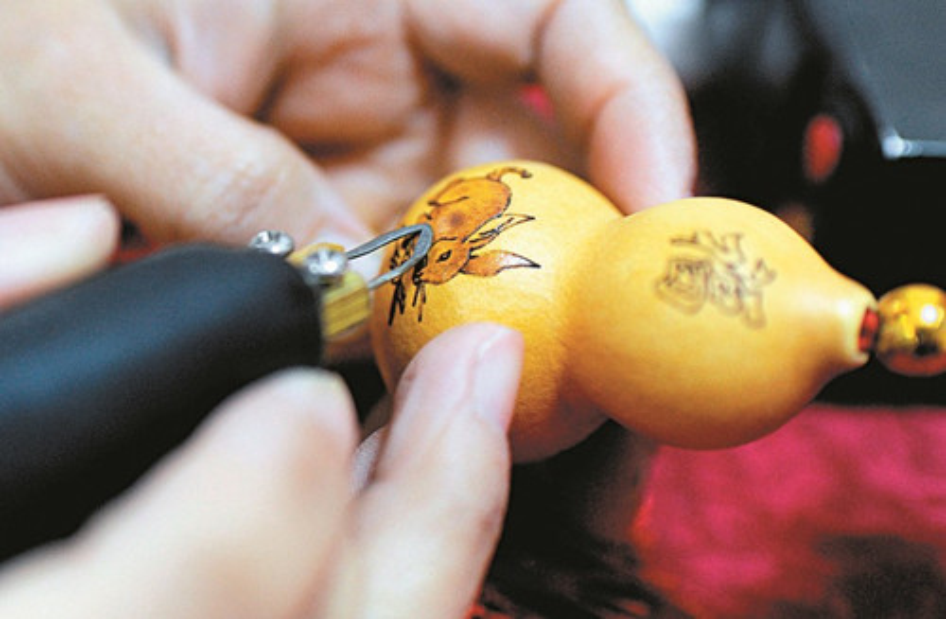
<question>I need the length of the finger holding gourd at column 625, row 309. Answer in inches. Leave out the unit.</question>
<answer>2.8</answer>
